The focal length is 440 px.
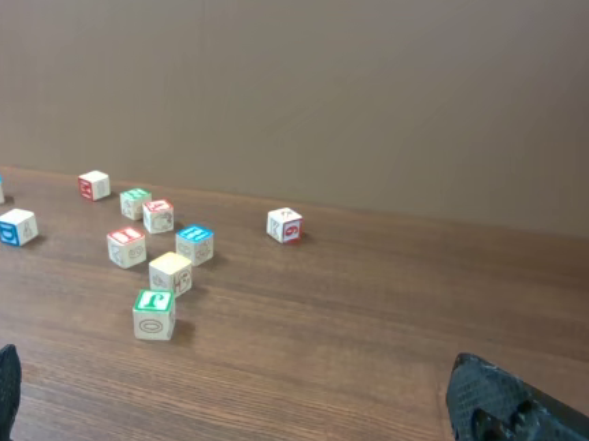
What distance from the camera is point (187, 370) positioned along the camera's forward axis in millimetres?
332

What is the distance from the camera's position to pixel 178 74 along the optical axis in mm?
580

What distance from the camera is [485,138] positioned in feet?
1.89

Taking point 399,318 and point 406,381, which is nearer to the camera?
point 406,381

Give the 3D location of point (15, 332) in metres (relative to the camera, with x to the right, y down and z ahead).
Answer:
(-0.232, 0.094, 0.342)

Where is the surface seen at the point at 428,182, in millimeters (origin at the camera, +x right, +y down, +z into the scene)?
(172, -50, 608)

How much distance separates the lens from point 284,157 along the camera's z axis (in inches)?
24.24

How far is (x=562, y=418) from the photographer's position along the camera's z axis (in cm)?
7.2

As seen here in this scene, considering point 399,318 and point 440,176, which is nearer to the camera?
point 399,318

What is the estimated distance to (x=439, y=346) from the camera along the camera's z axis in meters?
0.39

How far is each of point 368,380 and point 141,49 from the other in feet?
1.61

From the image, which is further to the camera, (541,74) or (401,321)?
(541,74)

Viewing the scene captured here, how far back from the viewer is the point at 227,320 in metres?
0.39

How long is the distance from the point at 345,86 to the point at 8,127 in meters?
0.52

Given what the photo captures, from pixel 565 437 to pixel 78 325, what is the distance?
37.0cm

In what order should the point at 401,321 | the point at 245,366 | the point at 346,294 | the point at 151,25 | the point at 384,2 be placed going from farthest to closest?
1. the point at 151,25
2. the point at 384,2
3. the point at 346,294
4. the point at 401,321
5. the point at 245,366

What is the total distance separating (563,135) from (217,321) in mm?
461

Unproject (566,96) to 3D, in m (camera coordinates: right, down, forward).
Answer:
(0.306, -0.142, 0.544)

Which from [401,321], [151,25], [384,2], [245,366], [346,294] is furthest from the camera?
[151,25]

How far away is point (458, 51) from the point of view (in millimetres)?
535

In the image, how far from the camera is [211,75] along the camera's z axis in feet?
1.89

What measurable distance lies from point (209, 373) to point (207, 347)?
1.13 inches

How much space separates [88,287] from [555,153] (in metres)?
0.56
